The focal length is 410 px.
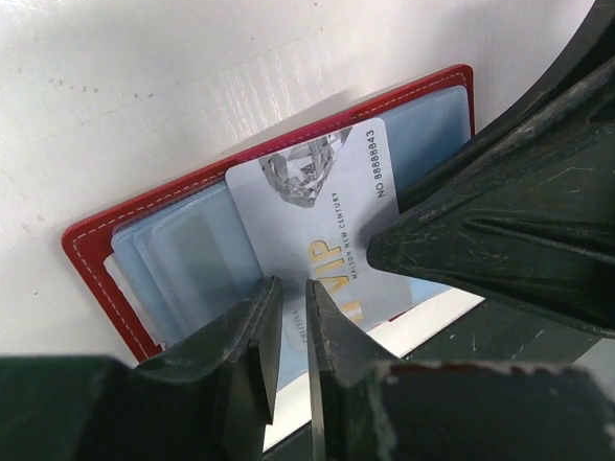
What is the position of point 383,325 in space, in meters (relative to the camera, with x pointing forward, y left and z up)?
(0.206, -0.038, -0.048)

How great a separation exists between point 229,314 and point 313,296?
2.6 centimetres

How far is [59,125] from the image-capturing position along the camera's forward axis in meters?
0.108

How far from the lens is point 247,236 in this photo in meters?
0.139

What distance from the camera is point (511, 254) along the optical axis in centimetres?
13.1

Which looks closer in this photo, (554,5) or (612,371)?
(554,5)

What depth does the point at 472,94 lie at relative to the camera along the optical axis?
0.559ft

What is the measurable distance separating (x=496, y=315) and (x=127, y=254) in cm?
22.0

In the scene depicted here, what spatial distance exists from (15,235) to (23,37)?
5.2cm

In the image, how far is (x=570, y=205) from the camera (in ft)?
0.390

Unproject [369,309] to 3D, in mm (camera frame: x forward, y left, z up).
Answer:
(172, -26, -33)

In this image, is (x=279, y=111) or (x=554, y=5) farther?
(x=554, y=5)

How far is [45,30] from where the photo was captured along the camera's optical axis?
0.099m

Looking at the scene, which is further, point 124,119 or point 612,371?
point 612,371

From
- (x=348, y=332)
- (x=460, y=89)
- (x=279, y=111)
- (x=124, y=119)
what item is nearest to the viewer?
(x=348, y=332)

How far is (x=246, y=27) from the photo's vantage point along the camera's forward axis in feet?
0.397

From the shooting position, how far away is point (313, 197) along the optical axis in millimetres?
143

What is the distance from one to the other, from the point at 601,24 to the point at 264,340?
133mm

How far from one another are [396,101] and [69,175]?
112 mm

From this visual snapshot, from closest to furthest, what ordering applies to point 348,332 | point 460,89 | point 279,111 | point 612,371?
point 348,332 → point 279,111 → point 460,89 → point 612,371

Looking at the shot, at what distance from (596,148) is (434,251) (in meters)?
0.053

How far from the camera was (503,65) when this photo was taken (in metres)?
0.175

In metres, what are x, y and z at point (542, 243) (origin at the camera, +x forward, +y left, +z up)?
(0.124, -0.071, -0.004)
